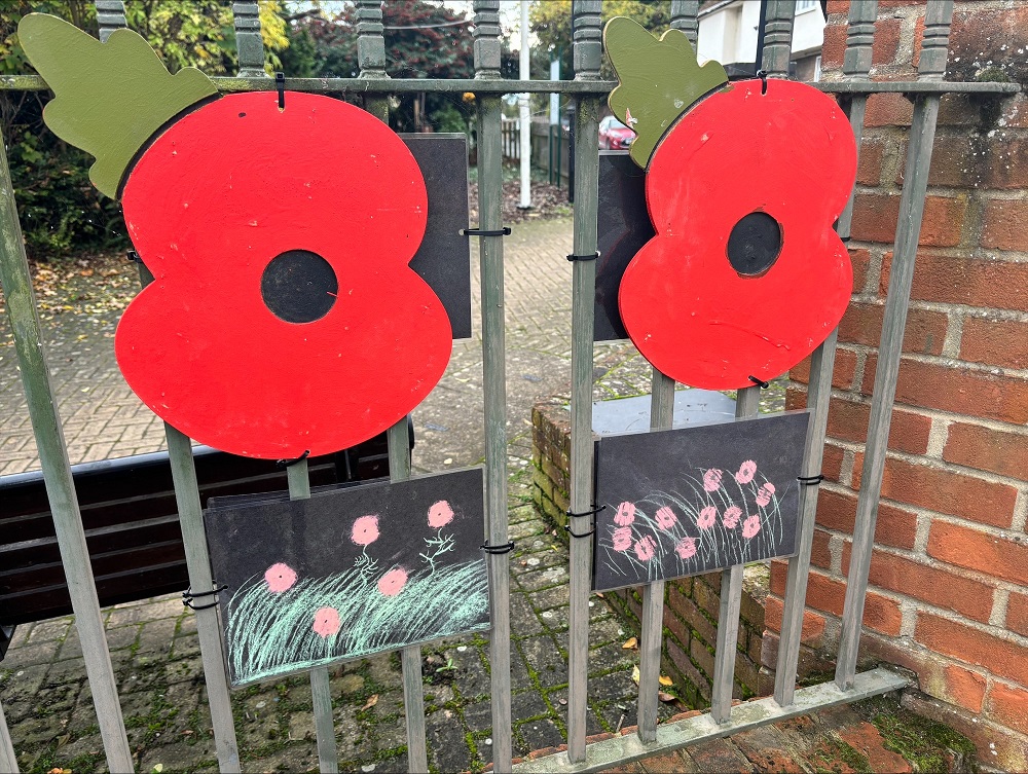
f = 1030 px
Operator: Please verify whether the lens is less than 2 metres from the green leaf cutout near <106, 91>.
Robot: yes
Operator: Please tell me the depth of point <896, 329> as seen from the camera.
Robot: around 1.44 metres
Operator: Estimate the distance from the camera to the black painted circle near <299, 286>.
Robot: around 1.12 metres
